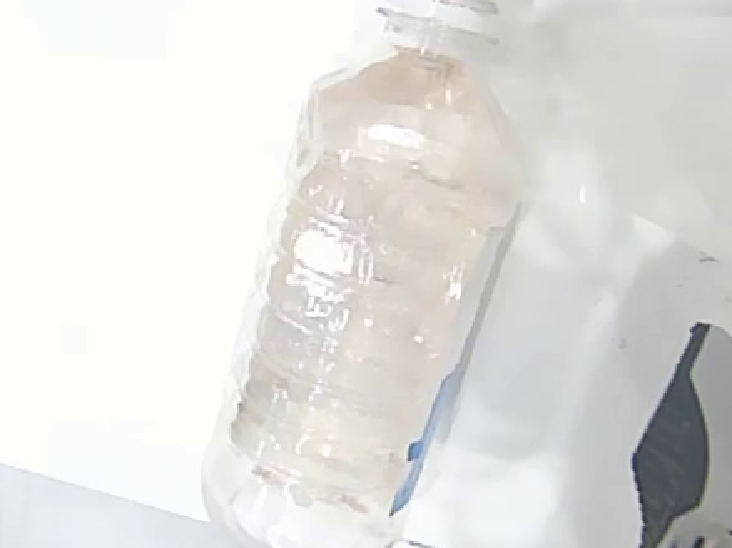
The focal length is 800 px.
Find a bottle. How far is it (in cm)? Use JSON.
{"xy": [406, 166], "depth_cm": 19.5}
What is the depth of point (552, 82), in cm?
22.8
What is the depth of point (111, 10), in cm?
25.4
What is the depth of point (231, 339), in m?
0.286
